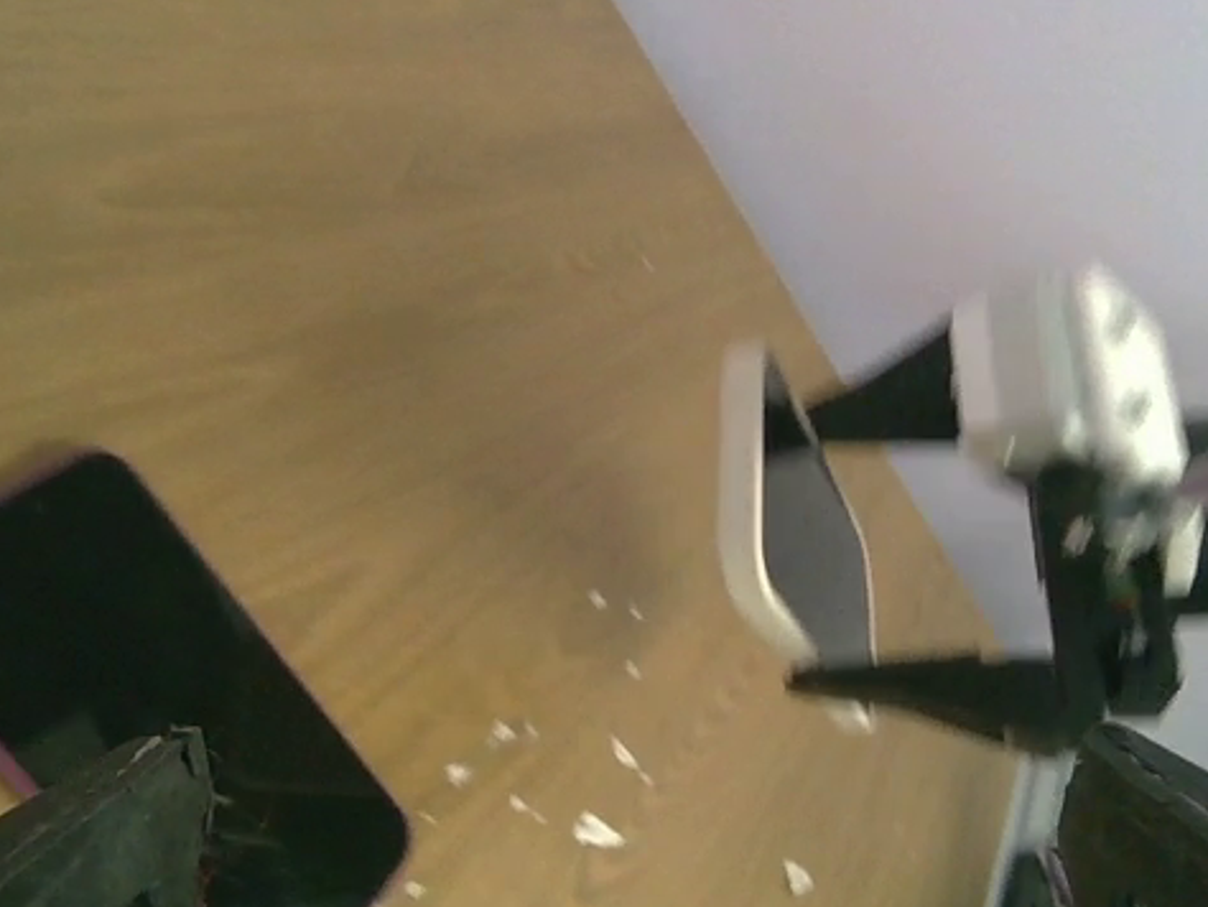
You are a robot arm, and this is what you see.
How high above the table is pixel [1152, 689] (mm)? Its height is 194 millimetres.
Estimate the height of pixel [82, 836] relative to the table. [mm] Its height is 175 millimetres.
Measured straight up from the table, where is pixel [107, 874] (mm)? It's 171 millimetres up.
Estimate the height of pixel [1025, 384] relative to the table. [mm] Its height is 209 millimetres.
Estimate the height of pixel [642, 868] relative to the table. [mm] It's 0 millimetres up.
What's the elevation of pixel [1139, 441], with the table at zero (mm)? It's 223 millimetres up.
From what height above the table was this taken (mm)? The camera is at 259 millimetres.
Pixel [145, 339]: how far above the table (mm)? Its height is 0 millimetres.
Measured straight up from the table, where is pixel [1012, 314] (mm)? It's 211 millimetres up.
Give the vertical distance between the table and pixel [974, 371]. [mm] Its height is 200 millimetres.
